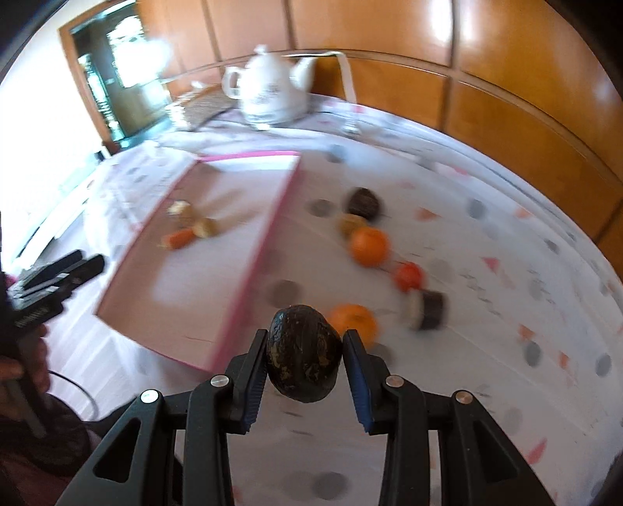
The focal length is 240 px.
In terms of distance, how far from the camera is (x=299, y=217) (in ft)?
0.913

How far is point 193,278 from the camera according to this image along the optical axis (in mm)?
244

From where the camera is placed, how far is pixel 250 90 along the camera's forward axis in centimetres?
38.0

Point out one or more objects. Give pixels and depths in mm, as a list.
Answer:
- dark round fruit (304, 352): 98 mm
- orange (354, 317): 174 mm

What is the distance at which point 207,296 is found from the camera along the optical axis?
22.9 centimetres

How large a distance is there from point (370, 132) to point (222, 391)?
18.58 inches

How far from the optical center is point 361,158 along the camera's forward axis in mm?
320

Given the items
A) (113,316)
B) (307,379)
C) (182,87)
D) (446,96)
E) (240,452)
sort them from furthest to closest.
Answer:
1. (182,87)
2. (446,96)
3. (113,316)
4. (240,452)
5. (307,379)

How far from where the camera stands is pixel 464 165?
0.994ft

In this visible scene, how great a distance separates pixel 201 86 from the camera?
50.5cm

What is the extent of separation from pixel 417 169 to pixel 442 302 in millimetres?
213

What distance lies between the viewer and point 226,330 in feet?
0.593

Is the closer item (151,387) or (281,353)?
(281,353)

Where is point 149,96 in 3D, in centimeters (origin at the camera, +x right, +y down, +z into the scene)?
(-261.9, -293.4, 253.2)

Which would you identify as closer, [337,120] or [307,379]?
[307,379]

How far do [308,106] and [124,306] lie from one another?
53.3 cm

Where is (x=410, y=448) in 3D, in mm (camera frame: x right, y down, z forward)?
(27, 46, 46)

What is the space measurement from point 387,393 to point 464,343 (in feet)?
0.546
